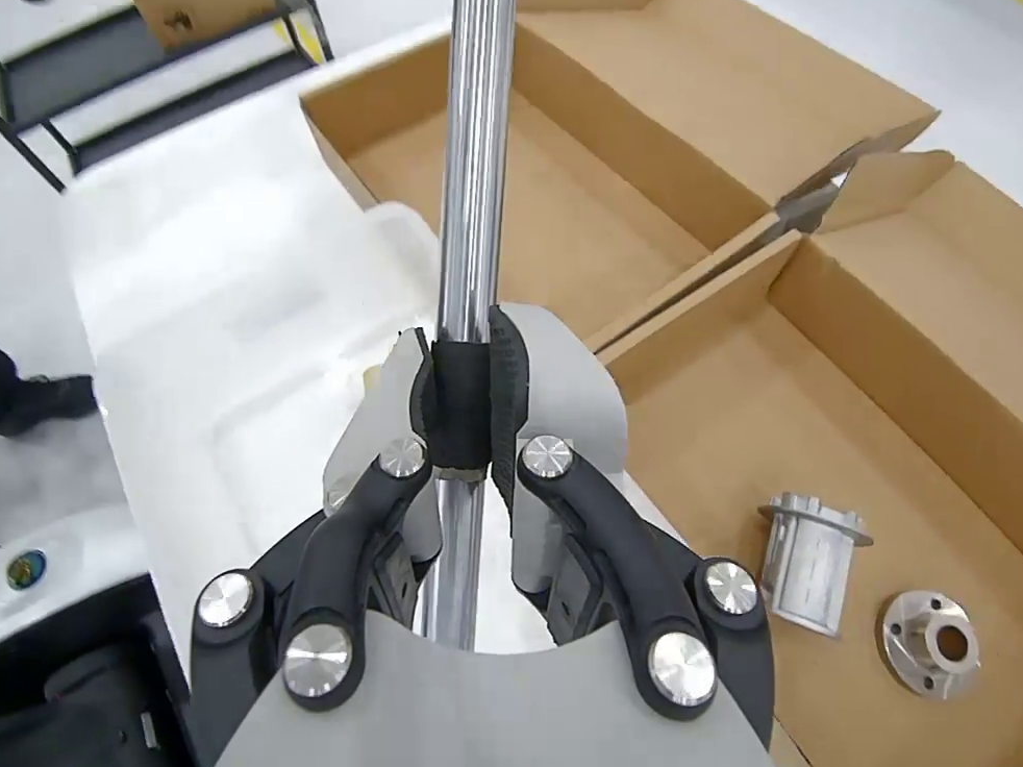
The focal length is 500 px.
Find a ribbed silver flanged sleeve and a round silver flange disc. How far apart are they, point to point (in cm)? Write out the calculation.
Ribbed silver flanged sleeve: at (813, 560), depth ≈ 26.1 cm
Round silver flange disc: at (928, 637), depth ≈ 24.5 cm
Offset in the image plane ≈ 7.1 cm
Depth offset = 26.1 - 24.5 = 1.6 cm
Distance = sqrt(offset in the image plane^2 + depth offset^2) = sqrt(7.1^2 + 1.6^2) = 7.3 cm
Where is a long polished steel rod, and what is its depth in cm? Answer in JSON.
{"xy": [478, 100], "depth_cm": 12.1}
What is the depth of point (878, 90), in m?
0.444
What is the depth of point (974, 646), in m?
0.243
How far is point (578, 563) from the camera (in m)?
0.078
